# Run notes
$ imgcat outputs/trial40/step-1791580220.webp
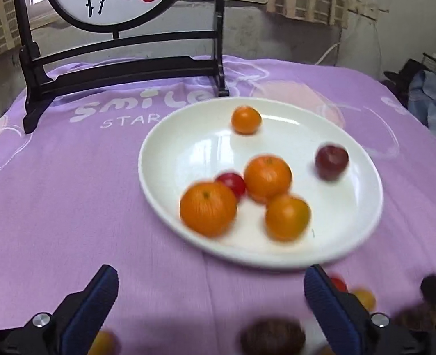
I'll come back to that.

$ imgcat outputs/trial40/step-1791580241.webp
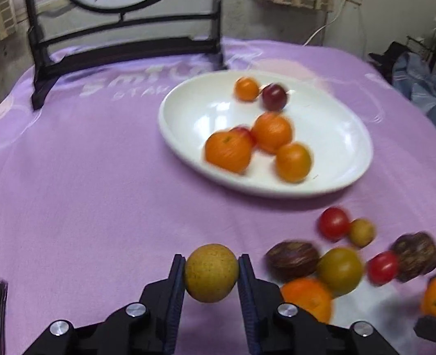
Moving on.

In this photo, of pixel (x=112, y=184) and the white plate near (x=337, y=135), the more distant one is the white plate near (x=337, y=135).
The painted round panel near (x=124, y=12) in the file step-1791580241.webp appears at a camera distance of three hundred fifty-two millimetres.
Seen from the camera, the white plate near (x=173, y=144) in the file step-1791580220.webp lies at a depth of two hundred eighty-six millimetres.
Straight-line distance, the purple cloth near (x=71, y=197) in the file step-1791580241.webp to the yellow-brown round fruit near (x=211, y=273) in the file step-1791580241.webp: one hundred eighty-nine millimetres.
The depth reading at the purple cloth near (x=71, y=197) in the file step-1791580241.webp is two hundred twenty-two millimetres.
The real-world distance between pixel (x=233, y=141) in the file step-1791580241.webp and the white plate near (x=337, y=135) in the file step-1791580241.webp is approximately one hundred seventy-five millimetres.
